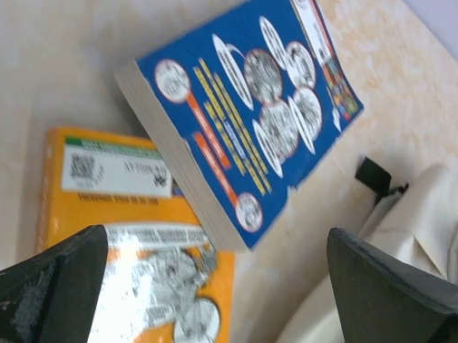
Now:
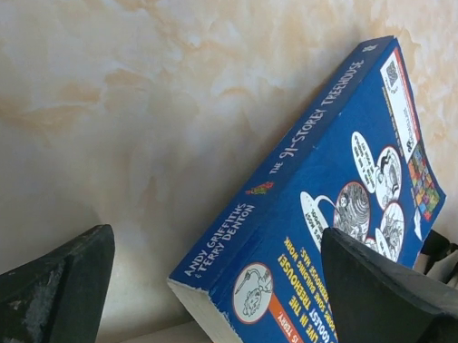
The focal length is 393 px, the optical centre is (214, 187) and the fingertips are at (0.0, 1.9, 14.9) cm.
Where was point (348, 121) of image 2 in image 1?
[257, 7]
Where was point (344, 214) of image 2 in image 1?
[255, 70]
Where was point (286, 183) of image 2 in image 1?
[199, 24]
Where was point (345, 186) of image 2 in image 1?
[255, 50]
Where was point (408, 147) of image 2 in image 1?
[321, 54]
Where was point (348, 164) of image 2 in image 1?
[257, 36]
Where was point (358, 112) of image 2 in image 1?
[267, 6]
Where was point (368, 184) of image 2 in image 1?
[279, 61]
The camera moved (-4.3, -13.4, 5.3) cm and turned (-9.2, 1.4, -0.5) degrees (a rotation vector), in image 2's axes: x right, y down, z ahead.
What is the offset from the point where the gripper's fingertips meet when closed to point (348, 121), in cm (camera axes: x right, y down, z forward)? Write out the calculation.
In image 1: (257, 7)
Lens distortion: small
With the camera's turn undone = (257, 7) rotated by (9.2, -1.4, 0.5) degrees = (253, -75)
Shift in y = -75 - 121 = -196 px
Pixels from centre = -75 - 187 = -262 px
Depth = (focal length × move down - pixels from centre × move ahead) / shift = (393 × (-13.4) - (-262) × 5.3) / (-196) = (-5266.2 - (-1388.6)) / (-196) = -3877.6 / (-196) = 19.8 cm
Right of the camera = (x - centre x) × depth / focal length = (348 - 214) × 19.8 / 393 = 6.8 cm
Down from the camera = (y - centre y) × depth / focal length = (121 - 187) × 19.8 / 393 = -3.3 cm
Offset = (right, down, depth) - fingertips = (6.8, -3.3, 19.8) - (0.0, 1.9, 14.9) = (6.8, -5.2, 4.9) cm
Between the fingers? no
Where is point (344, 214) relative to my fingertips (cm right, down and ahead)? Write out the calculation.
In image 1: (255, 70)
Lens distortion: small
With the camera's turn undone = (255, 70) rotated by (9.2, -1.4, 0.5) degrees = (249, -2)
Shift in y = -2 - 214 = -216 px
Pixels from centre = -2 - 187 = -189 px
Depth = (focal length × move down - pixels from centre × move ahead) / shift = (393 × (-13.4) - (-189) × 5.3) / (-216) = (-5266.2 - (-1001.7)) / (-216) = -4264.5 / (-216) = 19.7 cm
Right of the camera = (x - centre x) × depth / focal length = (344 - 214) × 19.7 / 393 = 6.5 cm
Down from the camera = (y - centre y) × depth / focal length = (214 - 187) × 19.7 / 393 = 1.4 cm
Offset = (right, down, depth) - fingertips = (6.5, 1.4, 19.7) - (0.0, 1.9, 14.9) = (6.5, -0.5, 4.8) cm
Between the fingers? no
